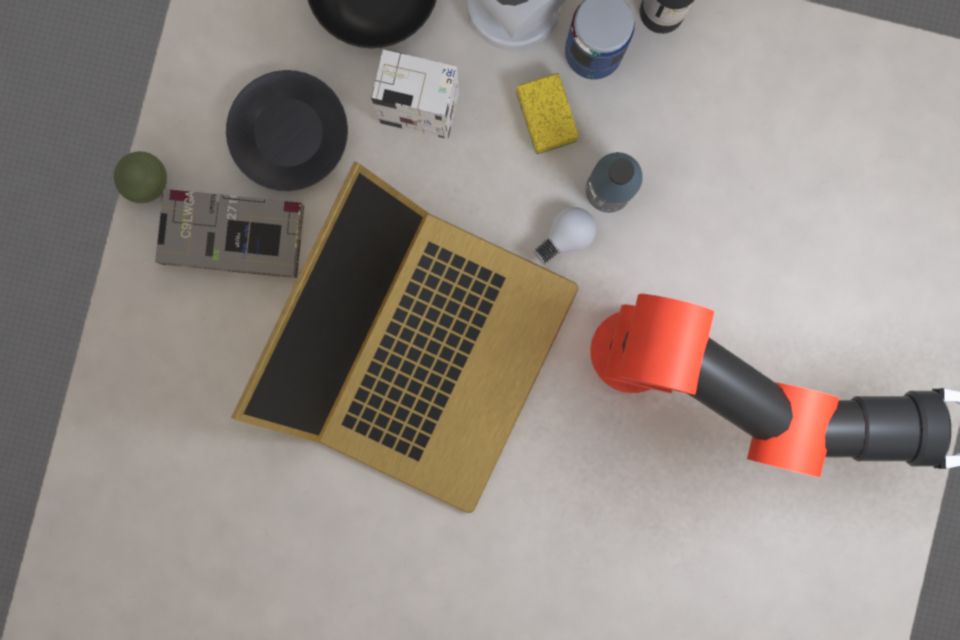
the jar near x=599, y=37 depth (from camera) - 1.59 meters
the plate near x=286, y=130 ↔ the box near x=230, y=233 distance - 0.16 meters
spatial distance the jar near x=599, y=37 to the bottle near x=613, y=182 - 0.18 meters
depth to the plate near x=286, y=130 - 1.73 meters
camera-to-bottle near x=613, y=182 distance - 1.59 meters
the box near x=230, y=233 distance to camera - 1.69 meters
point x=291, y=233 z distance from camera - 1.69 meters
